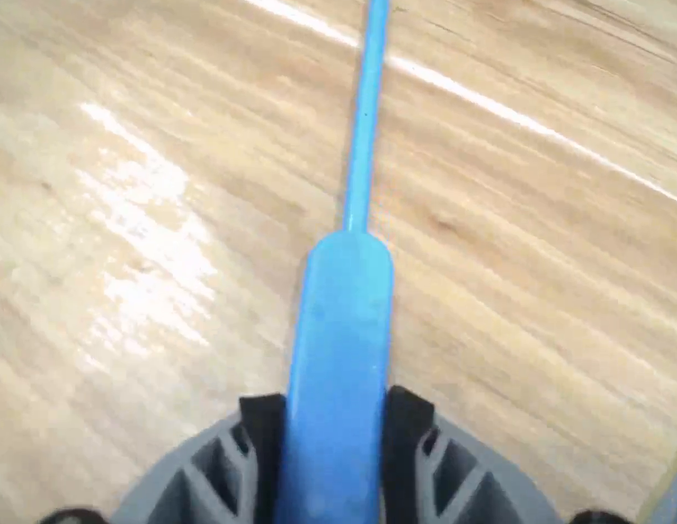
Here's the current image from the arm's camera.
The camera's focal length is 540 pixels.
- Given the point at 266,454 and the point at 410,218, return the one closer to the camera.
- the point at 266,454
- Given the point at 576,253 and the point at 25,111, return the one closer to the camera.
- the point at 576,253
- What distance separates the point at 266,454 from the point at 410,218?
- 2.9 in
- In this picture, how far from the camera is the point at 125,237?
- 5.6 in
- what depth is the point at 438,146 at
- 6.3 in
